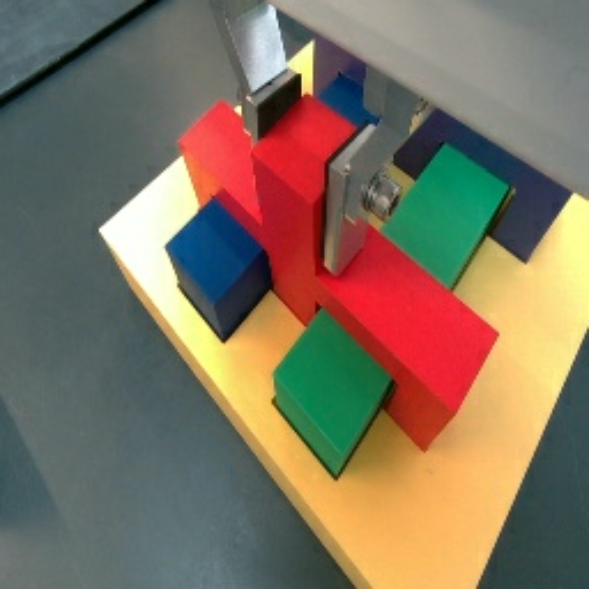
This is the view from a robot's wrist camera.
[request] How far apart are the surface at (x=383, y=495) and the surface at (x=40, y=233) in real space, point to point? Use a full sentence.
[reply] The Euclidean distance from the surface at (x=383, y=495) to the surface at (x=40, y=233) measures 11.3 inches.
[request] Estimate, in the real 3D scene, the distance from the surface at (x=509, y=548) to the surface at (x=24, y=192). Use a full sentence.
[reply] The vector from the surface at (x=509, y=548) to the surface at (x=24, y=192) has a length of 15.5 inches.
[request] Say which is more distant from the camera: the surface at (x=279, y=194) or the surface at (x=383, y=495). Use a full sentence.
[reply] Between the surface at (x=279, y=194) and the surface at (x=383, y=495), the one lying at greater depth is the surface at (x=383, y=495).
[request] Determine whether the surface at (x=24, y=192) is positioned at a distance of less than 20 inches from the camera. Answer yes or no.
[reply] Yes.
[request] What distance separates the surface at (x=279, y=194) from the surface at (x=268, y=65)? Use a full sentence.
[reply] The estimated distance from the surface at (x=268, y=65) to the surface at (x=279, y=194) is 1.3 inches.
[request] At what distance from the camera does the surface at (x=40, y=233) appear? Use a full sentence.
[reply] From the lens, the surface at (x=40, y=233) is about 11.1 inches away.
